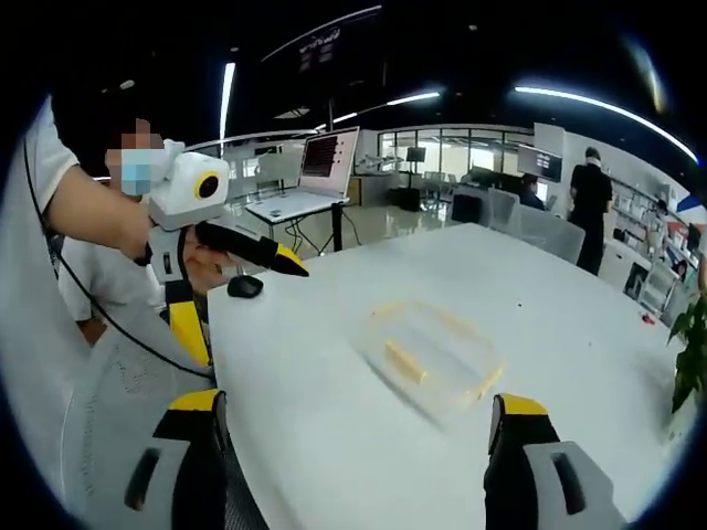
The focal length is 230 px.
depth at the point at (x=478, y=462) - 6.7 inches
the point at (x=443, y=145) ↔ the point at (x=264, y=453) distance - 241.2 inches
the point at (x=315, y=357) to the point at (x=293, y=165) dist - 226.7 inches
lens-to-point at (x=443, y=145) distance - 184.0 inches
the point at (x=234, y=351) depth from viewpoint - 13.4 inches
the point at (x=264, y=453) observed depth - 7.7 inches
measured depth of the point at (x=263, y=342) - 14.3 inches
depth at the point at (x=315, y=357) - 13.3 inches
